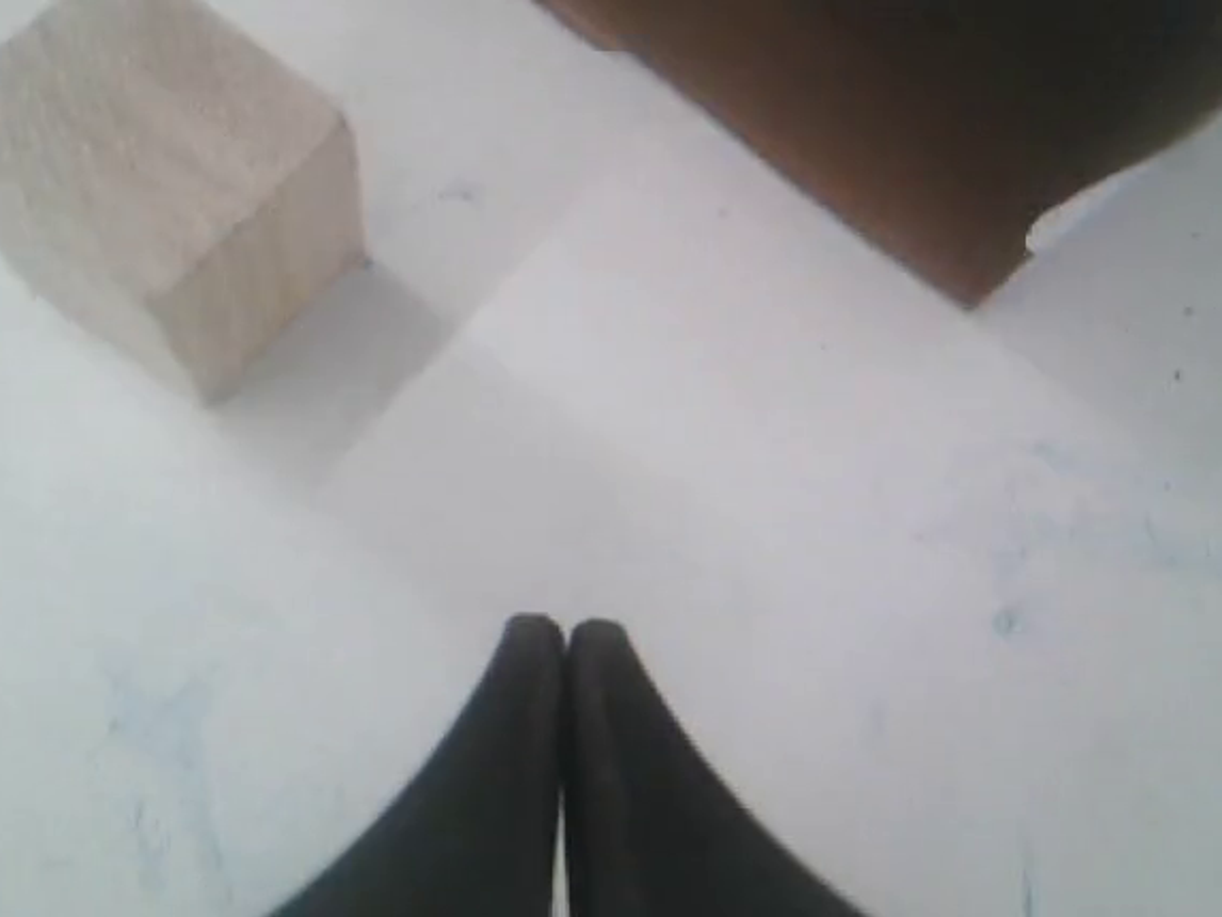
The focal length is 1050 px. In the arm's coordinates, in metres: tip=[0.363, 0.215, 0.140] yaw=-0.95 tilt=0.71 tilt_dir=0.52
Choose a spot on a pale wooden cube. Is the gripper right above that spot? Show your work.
Pale wooden cube: at (163, 180)
Spot straight below the gripper: (511, 799)
Gap right in the image: about -0.080 m
Gap up in the image: about 0.120 m
Image right, in the arm's axes = (cos(yaw), sin(yaw)) = (cos(-0.95), sin(-0.95)) = (0.582, -0.813)
Image up, in the arm's axes = (-sin(yaw), cos(yaw)) = (0.813, 0.582)
Move = gap right * image right + gap up * image up = -0.080 * (0.582, -0.813) + 0.120 * (0.813, 0.582) = (0.051, 0.135) m
Target = tip + move = (0.363, 0.215) + (0.051, 0.135) = (0.414, 0.350) m
Distance to move = sqrt(0.051^2 + 0.135^2) = 0.144 m
Lined up (within 0.02 m)? 0.144 >= 0.02, so no
